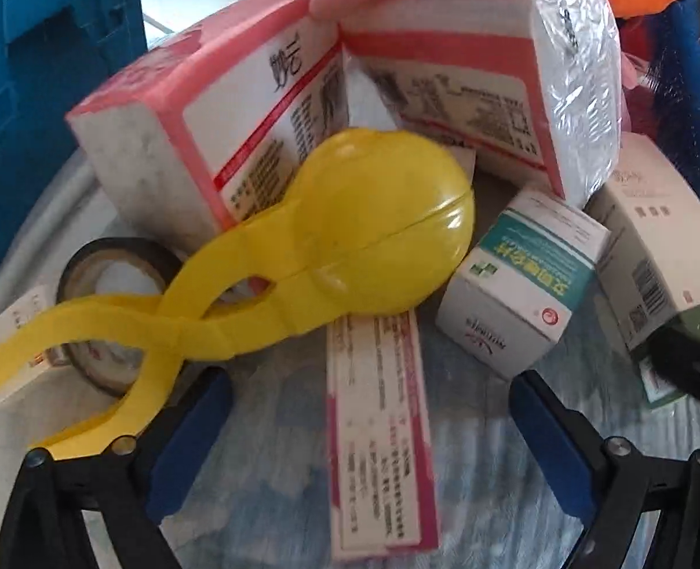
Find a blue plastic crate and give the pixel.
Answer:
(15, 71)

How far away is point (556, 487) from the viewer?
7.2cm

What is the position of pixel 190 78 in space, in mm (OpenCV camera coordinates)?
(-40, -49, 70)

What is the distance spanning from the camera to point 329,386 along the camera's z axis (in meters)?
0.104

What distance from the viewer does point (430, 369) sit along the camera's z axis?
11.8cm

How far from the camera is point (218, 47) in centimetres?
7.5

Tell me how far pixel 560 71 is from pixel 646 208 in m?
0.084

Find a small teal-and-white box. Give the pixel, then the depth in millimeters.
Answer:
(525, 280), 96 millimeters

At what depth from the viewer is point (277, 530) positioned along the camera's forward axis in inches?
3.57

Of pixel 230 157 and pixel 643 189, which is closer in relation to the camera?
pixel 230 157

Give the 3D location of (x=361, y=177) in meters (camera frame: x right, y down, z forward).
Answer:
(0.003, -0.027, 0.087)

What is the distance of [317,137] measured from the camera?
5.27 inches

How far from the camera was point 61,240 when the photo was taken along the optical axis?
15.4 cm

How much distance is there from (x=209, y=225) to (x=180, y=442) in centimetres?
6.0

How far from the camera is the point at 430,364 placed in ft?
0.391

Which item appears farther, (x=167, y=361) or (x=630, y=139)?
(x=630, y=139)

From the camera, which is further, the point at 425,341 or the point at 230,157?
the point at 425,341

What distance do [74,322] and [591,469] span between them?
0.144 metres

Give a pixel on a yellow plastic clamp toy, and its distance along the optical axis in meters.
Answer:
(310, 262), 0.094 meters

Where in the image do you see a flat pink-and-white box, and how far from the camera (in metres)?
[383,436], 0.094 metres

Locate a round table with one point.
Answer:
(264,546)

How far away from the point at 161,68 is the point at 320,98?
0.233 feet
